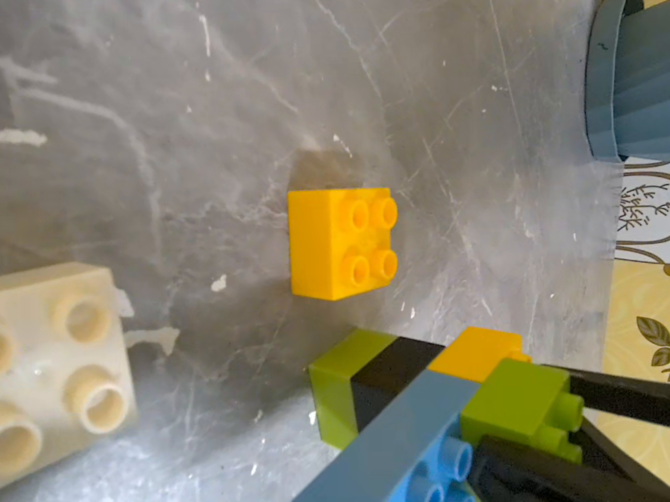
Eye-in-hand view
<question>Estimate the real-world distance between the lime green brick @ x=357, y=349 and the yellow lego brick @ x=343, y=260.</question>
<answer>The yellow lego brick @ x=343, y=260 lies at a distance from the lime green brick @ x=357, y=349 of about 1.7 inches.</answer>
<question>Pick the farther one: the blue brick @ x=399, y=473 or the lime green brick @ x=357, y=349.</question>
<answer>Of the blue brick @ x=399, y=473 and the lime green brick @ x=357, y=349, the more remote from the camera is the lime green brick.</answer>
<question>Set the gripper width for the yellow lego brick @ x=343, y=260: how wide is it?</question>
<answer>The span of the yellow lego brick @ x=343, y=260 from edge to edge is 1.3 inches.</answer>
